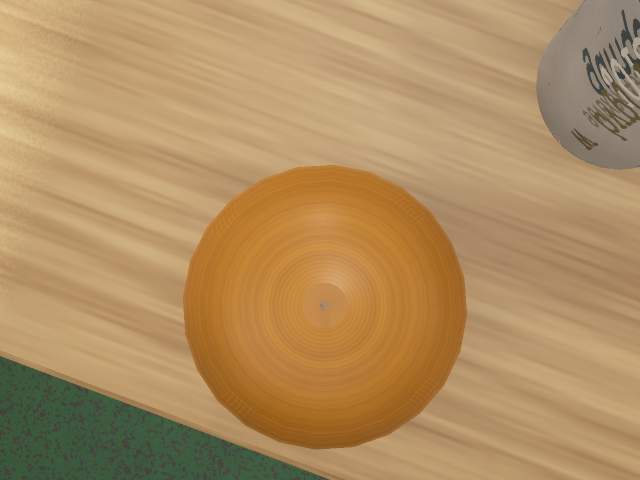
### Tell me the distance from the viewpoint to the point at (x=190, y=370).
34.6 cm.

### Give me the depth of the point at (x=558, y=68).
31.4 cm.

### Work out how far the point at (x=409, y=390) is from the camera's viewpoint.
28.4 cm.

